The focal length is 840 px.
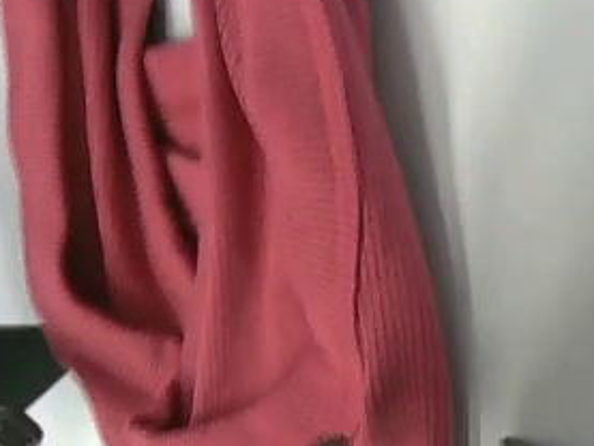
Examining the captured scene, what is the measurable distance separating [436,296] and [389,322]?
1.1 cm

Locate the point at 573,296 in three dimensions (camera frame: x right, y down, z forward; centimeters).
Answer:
(4.5, 1.1, 12.9)

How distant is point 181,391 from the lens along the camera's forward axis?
0.747 feet

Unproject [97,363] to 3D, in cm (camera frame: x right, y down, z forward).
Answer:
(-5.5, 3.9, 23.7)

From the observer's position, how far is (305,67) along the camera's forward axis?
16.8 cm

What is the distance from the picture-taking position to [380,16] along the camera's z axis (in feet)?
0.519

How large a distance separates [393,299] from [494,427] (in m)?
0.032

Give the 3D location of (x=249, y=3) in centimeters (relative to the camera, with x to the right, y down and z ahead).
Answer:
(-0.9, -4.5, 17.7)

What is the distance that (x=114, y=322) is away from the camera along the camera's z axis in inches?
9.13

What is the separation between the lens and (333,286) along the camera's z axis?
0.167 m

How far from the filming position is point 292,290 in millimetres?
181

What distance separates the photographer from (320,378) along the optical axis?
178 millimetres

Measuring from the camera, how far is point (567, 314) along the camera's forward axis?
13.1cm

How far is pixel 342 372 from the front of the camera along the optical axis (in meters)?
0.170
